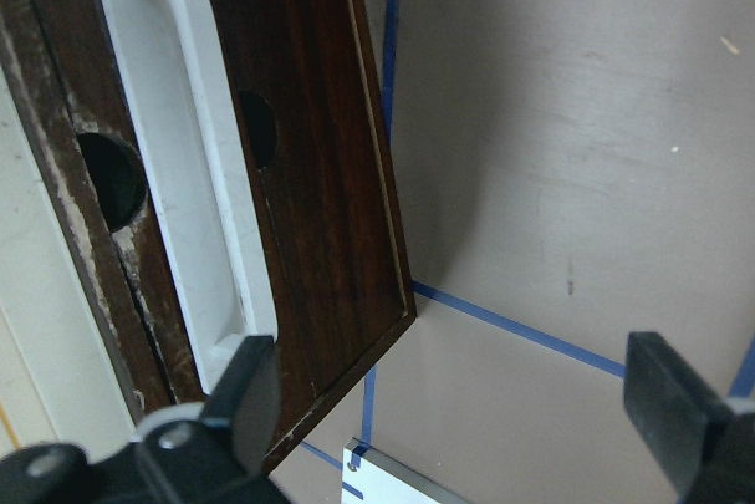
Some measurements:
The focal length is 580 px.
Operator: The white handle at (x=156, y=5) relative to the end effector axis, up/down, as seen from the wrist camera?
Robot: 98 mm up
Operator: What lateral offset separates the white handle from the gripper's fingertips?
Robot: 108 mm left
Operator: How much further along its pointing direction must the tool tip go to reach the level of the white handle?
Robot: 78 mm
